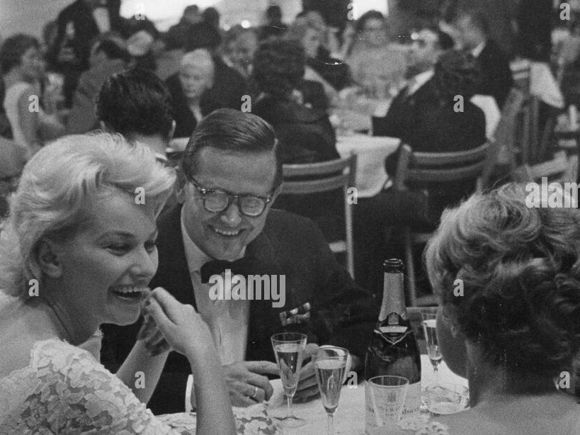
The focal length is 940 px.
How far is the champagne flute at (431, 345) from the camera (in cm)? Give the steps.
Edges: (428, 317), (438, 384)
Real span ≈ 15.0 cm
Span in pixels = √((438 − 428)² + (384 − 317)²) = 68 px
Distance from the camera = focal length × real span / span in pixels = 940 × 15.0 / 68 = 207.4 cm
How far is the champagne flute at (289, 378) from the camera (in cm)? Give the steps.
Edges: (289, 332), (289, 427)
Real span ≈ 20.4 cm
Span in pixels = 427 − 332 = 95 px
Distance from the camera = focal length × real span / span in pixels = 940 × 20.4 / 95 = 201.9 cm
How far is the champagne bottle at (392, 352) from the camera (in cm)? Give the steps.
Edges: (393, 259), (393, 422)
Real span ≈ 37.0 cm
Span in pixels = 422 − 259 = 163 px
Distance from the camera = focal length × real span / span in pixels = 940 × 37.0 / 163 = 213.4 cm
